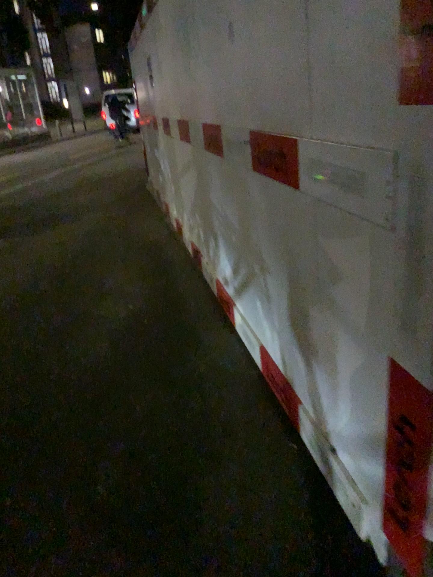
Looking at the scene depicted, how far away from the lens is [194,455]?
186cm

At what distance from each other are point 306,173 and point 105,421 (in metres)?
1.41

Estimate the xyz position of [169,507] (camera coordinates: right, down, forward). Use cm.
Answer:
(-16, 76, 164)

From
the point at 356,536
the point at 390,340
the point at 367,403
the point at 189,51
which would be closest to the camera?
the point at 390,340

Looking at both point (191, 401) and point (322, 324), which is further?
point (191, 401)

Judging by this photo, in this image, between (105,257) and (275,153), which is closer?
(275,153)

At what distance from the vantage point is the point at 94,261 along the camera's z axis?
14.4 ft

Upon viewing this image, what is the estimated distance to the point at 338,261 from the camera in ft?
4.17

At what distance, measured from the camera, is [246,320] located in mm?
2467

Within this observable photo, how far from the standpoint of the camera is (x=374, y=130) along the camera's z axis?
958mm

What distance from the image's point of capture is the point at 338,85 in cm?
108

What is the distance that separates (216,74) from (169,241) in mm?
2624

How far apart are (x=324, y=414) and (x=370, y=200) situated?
33.8 inches

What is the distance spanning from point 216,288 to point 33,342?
46.0 inches

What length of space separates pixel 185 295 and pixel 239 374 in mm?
1128

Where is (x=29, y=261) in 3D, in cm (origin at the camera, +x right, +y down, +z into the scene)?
(-178, -20, 461)

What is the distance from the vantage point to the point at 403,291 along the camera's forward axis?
92 centimetres

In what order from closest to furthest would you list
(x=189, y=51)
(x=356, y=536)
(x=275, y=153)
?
(x=356, y=536) → (x=275, y=153) → (x=189, y=51)

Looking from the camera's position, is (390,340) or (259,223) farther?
(259,223)

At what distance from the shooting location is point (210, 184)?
288cm

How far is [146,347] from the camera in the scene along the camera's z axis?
2709mm

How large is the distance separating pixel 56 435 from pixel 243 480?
0.87 metres

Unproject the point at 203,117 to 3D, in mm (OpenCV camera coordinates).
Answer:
(-70, -923, 2701)
